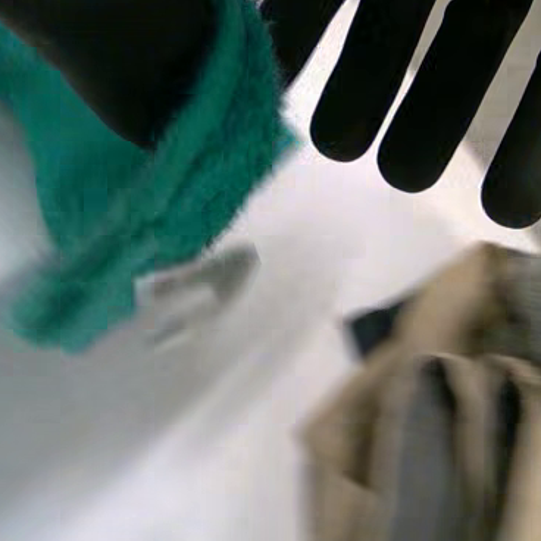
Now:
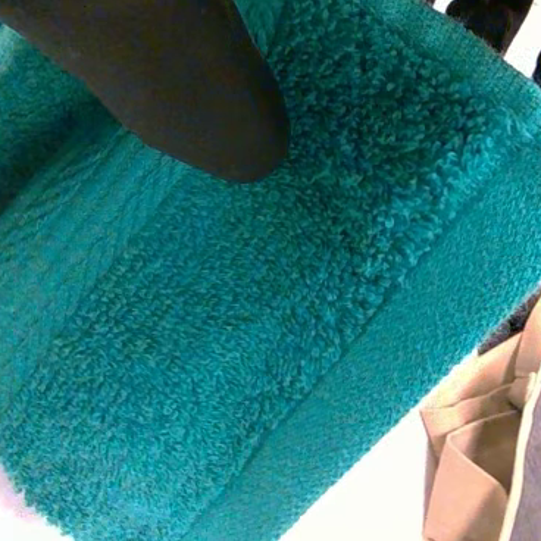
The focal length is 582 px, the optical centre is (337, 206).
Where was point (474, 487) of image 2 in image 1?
[347, 498]
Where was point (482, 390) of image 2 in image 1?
[360, 400]
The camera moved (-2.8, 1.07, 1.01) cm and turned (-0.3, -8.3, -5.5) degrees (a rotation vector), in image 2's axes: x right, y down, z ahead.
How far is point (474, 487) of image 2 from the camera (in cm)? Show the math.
Match in image 1: (347, 498)
Lens distortion: small
Corrected for the turn = (347, 498) rotated by (0.3, 8.3, 5.5) degrees = (404, 501)
Parallax in x = 404 − 474 = -70 px
Pixels from centre = 404 − 337 = 67 px
Depth = (focal length × move right − pixels from centre × move ahead) / parallax = (582 × (-2.8) − 67 × 1.01) / (-70) = (-1629.6 − 67.67) / (-70) = -1697.27 / (-70) = 24.2 cm
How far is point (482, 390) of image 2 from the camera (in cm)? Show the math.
Match in image 1: (360, 400)
Lens distortion: small
Corrected for the turn = (360, 400) rotated by (0.3, 8.3, 5.5) degrees = (426, 405)
Parallax in x = 426 − 482 = -56 px
Pixels from centre = 426 − 337 = 89 px
Depth = (focal length × move right − pixels from centre × move ahead) / parallax = (582 × (-2.8) − 89 × 1.01) / (-56) = (-1629.6 − 89.89) / (-56) = -1719.49 / (-56) = 30.7 cm
